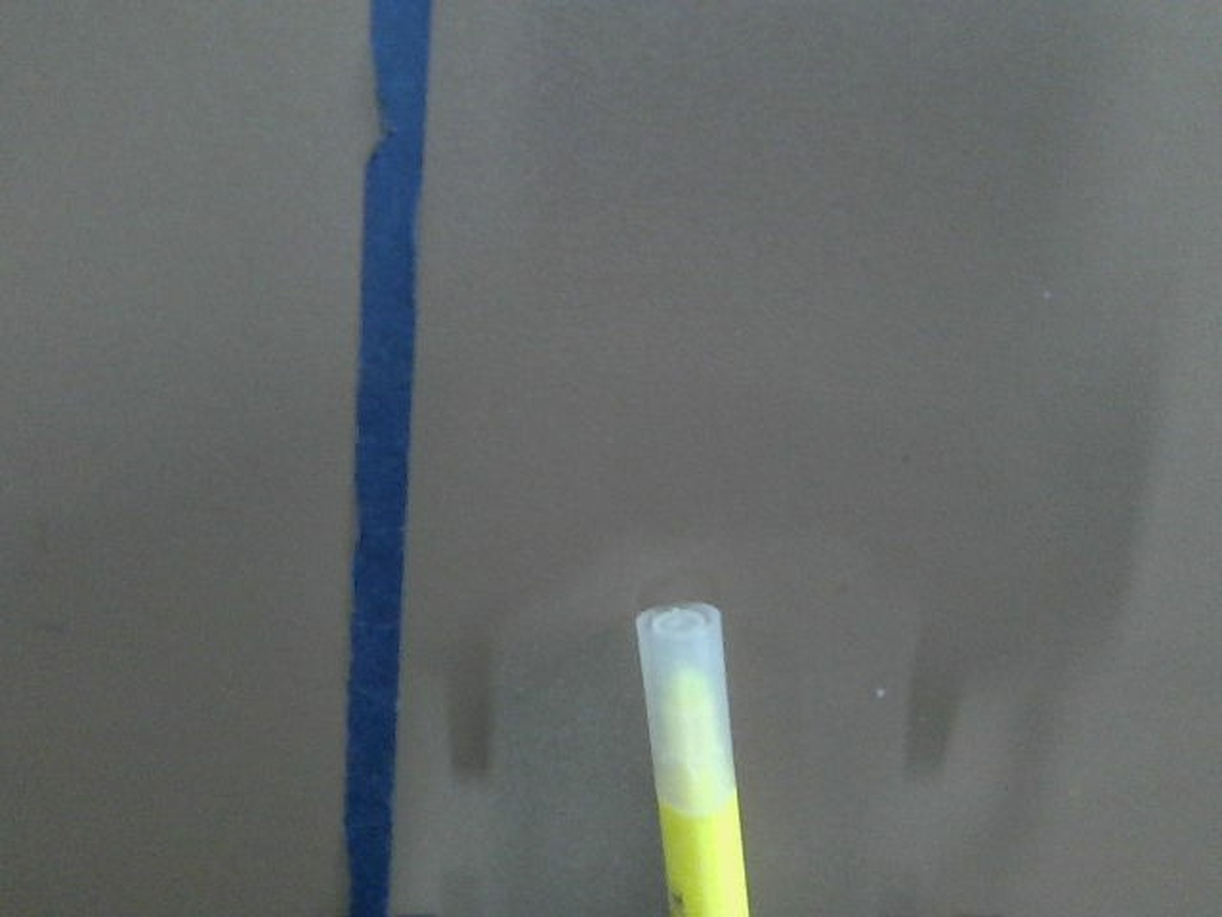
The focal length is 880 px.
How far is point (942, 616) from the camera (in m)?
0.173
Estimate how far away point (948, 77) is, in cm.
15.2
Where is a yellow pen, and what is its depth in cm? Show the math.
Location: (676, 635)
Opposite edges: (654, 765), (732, 758)
Size in the image = sqrt((732 - 654)^2 + (765 - 758)^2) = 78 px
Actual size ≈ 1.5 cm
Distance = focal length * actual size / size in the image = 880 * 1.5 / 78 = 16.9 cm
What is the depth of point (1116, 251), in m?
0.158
